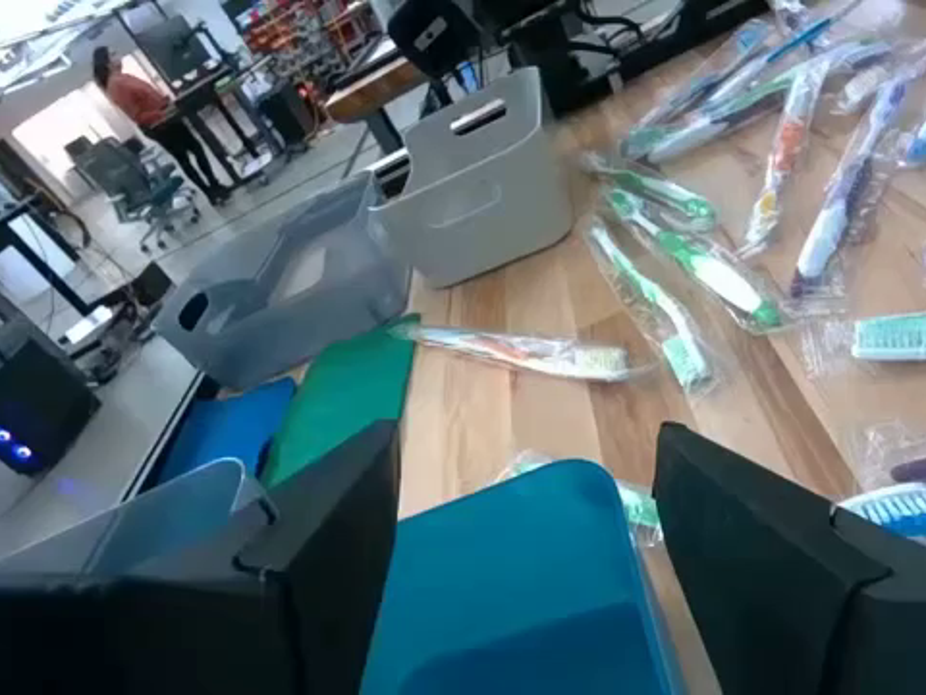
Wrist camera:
From the camera's view, if the gripper moved a little rightward, would the space between it and the green toothbrush at (x=716, y=273) get larger or smaller?
smaller
Suppose you stand behind the camera facing the same way. Which shoulder, left or right, is the green toothbrush at (x=716, y=273) farther from?
left
